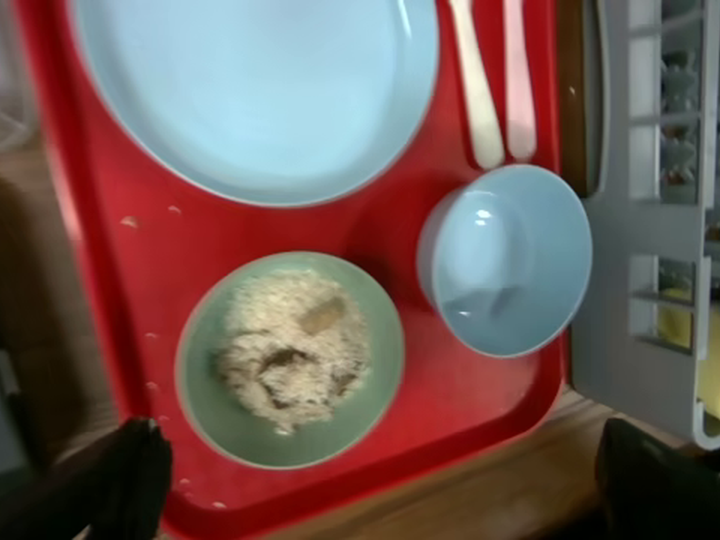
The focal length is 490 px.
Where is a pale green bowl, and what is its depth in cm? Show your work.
Pixel: (243, 437)
Endpoints: (176, 360), (402, 360)
Size in the image = 402 − 176 = 226 px
Actual size ≈ 12.1 cm
Depth = focal length × actual size ÷ size in the image = 490 × 12.1 ÷ 226 = 26.2 cm
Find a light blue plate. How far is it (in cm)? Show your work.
Pixel: (267, 92)
Endpoints: (105, 103), (428, 103)
Size in the image = 428 − 105 = 323 px
Actual size ≈ 16.9 cm
Depth = focal length × actual size ÷ size in the image = 490 × 16.9 ÷ 323 = 25.6 cm
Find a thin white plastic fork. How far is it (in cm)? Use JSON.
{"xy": [480, 110], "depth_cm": 31.6}
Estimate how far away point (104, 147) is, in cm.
24.7
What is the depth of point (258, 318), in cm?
28.0
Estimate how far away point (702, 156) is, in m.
0.272
